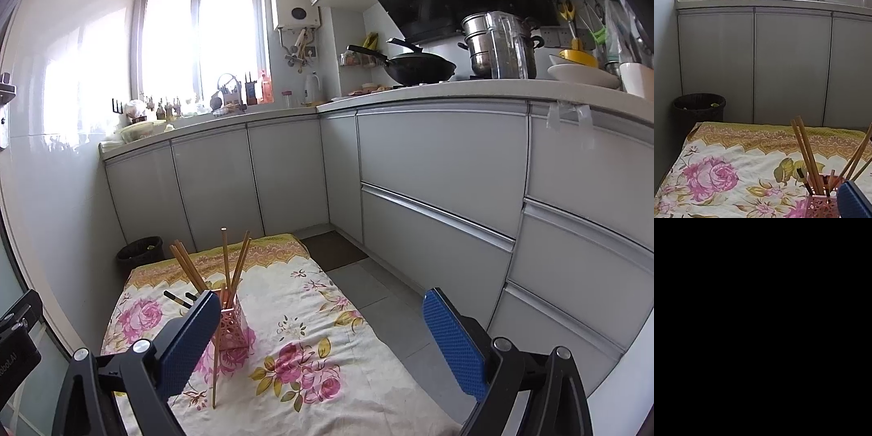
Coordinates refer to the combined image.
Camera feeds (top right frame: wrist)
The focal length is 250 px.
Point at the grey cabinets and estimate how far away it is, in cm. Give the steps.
Pixel: (790, 64)
Endpoints: (754, 67), (828, 70)
Size in the image = √((828 − 754)² + (70 − 67)²) = 74 px
Real size ≈ 39.3 cm
Distance = focal length × real size ÷ size in the image = 250 × 39.3 ÷ 74 = 132.8 cm
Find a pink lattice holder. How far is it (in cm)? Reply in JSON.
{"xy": [821, 214], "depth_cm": 42.1}
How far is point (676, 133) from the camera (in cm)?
125.8
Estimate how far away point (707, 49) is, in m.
1.26
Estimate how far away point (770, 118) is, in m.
1.39
